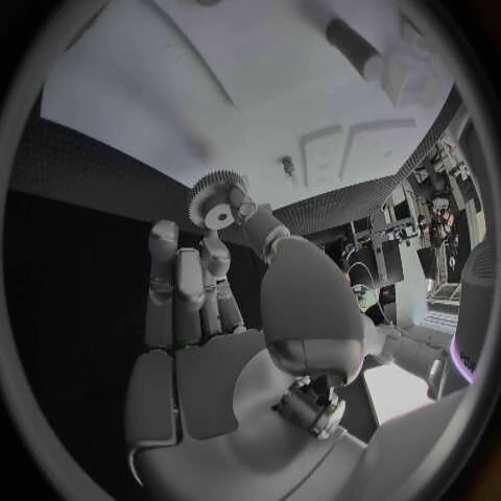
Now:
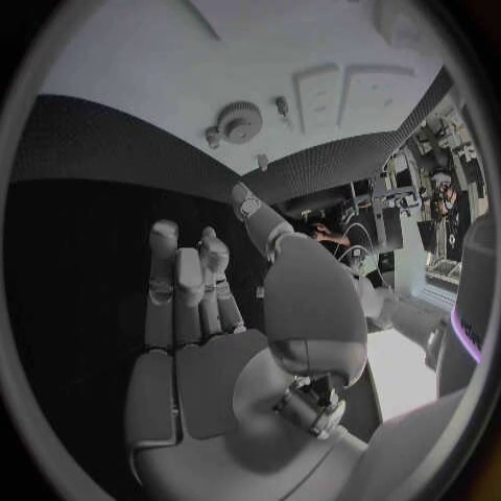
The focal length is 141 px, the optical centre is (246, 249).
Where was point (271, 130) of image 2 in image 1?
[276, 184]
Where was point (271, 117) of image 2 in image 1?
[277, 174]
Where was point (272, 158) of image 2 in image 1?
[276, 206]
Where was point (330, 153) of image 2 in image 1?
[331, 200]
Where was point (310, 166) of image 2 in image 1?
[312, 212]
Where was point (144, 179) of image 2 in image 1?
[151, 217]
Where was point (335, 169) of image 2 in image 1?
[336, 213]
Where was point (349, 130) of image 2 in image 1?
[350, 181]
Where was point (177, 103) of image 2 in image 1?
[188, 158]
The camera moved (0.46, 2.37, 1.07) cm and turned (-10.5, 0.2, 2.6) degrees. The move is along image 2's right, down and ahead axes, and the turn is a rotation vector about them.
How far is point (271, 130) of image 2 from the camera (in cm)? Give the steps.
Same point in image 1: (276, 184)
Lens distortion: too large to triangulate
Depth ≈ 19.4 cm
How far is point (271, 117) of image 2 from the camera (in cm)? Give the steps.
Same point in image 1: (277, 174)
Lens distortion: too large to triangulate
Depth ≈ 16.5 cm
